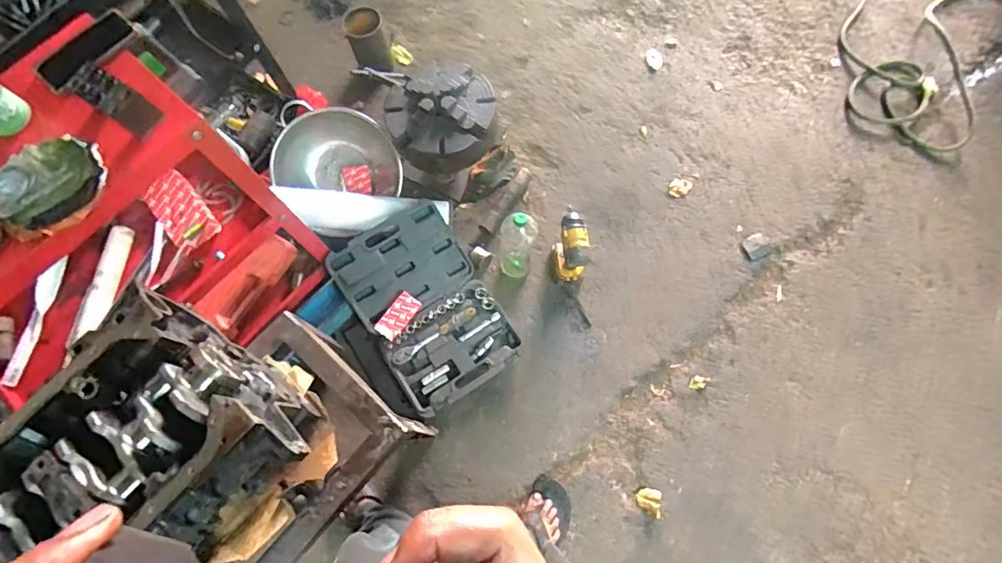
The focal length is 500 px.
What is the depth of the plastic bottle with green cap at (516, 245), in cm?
129.1
